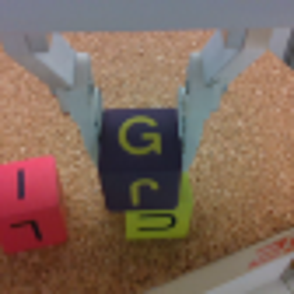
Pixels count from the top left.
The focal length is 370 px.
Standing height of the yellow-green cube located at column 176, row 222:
3.8 centimeters
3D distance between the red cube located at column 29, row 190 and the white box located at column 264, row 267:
17.3 centimeters
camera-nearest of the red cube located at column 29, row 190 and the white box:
the red cube
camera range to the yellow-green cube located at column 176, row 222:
19.6 centimeters
